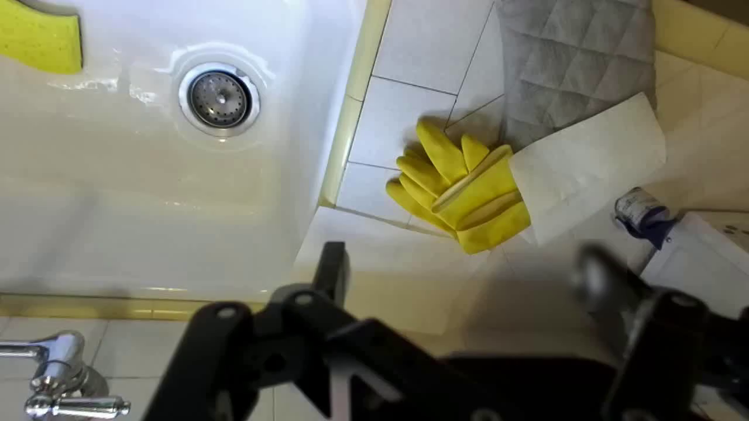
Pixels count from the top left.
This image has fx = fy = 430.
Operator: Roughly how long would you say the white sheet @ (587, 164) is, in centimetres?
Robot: Roughly 18.7 cm
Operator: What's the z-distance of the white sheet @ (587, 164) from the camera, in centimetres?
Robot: Roughly 53.0 cm
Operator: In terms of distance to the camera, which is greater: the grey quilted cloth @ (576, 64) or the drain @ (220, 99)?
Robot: The drain
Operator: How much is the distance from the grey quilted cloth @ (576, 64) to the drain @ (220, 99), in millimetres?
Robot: Roughly 479 mm
